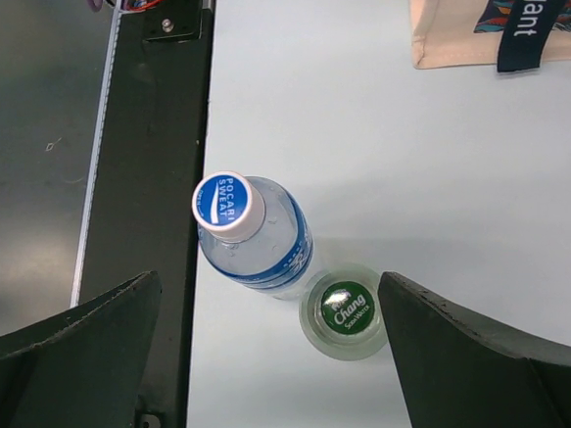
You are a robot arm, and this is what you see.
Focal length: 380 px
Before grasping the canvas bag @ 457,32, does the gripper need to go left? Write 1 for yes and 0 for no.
0
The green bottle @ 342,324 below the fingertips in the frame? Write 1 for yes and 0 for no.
1
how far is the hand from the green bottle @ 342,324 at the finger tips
2 inches
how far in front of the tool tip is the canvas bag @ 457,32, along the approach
12 inches
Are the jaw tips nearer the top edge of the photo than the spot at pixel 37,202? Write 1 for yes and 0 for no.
0
